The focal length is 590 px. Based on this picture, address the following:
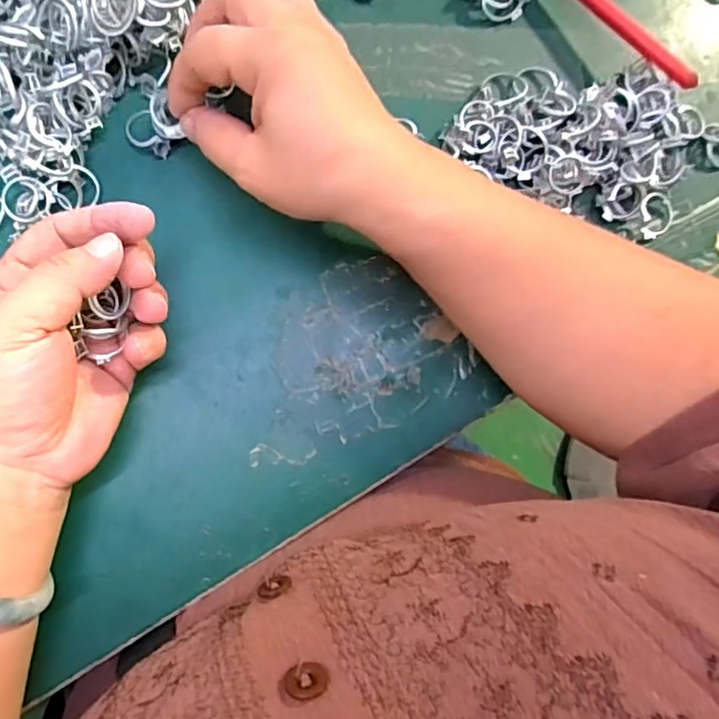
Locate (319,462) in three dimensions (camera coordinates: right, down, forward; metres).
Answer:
(-0.022, 0.051, 0.287)

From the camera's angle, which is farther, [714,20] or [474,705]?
[714,20]

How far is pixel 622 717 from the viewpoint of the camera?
15.1 centimetres

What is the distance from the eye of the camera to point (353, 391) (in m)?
0.296

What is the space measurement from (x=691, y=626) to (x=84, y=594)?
0.760 feet

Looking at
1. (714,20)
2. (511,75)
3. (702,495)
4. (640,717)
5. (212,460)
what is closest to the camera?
(640,717)

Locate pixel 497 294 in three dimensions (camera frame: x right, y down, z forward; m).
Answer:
(0.055, -0.026, 0.260)

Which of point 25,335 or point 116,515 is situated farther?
point 116,515

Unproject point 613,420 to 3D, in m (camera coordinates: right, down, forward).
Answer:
(0.106, 0.028, 0.276)

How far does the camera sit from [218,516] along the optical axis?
271 millimetres

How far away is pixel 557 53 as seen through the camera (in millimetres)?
351

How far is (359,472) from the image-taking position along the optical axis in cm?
29.1

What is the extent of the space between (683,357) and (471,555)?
5.14 inches

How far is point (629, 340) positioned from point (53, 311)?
22.6cm

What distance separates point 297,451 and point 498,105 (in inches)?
8.22

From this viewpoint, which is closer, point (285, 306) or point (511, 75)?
point (285, 306)

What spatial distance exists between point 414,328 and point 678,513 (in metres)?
0.136

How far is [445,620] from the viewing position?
0.586 ft

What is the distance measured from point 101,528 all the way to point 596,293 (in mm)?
239

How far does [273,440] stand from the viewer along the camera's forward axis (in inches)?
11.16

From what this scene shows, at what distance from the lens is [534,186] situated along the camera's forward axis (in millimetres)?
327

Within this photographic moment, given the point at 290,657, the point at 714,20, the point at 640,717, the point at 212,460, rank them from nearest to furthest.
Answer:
the point at 640,717
the point at 290,657
the point at 212,460
the point at 714,20

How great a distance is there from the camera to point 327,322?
0.300 metres
